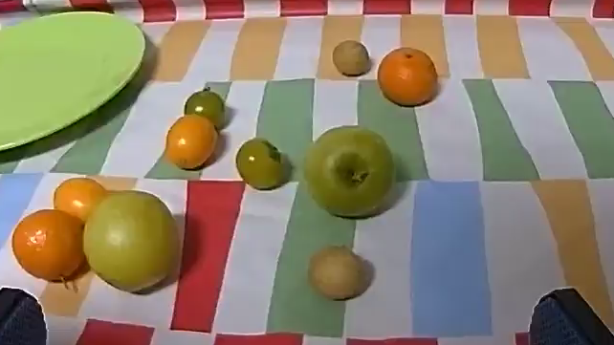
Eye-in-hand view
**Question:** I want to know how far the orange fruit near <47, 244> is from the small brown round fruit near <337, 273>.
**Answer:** 5.9 inches

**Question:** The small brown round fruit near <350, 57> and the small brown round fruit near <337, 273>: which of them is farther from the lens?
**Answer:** the small brown round fruit near <350, 57>

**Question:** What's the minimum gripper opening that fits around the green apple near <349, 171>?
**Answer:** 1.9 inches

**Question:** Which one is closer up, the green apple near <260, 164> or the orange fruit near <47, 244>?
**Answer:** the orange fruit

